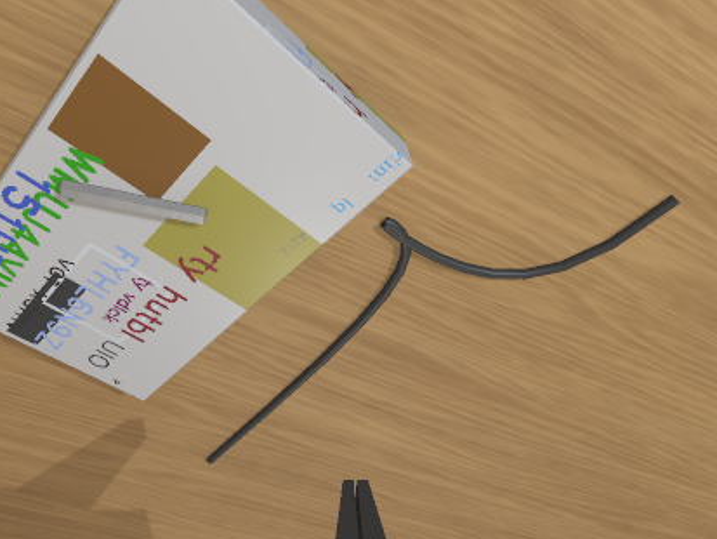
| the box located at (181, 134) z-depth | 0.149 metres |
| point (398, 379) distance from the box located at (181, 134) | 0.152 metres |
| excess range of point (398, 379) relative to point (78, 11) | 0.108 metres |
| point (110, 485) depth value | 0.295 metres |
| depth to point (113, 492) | 0.299 metres |
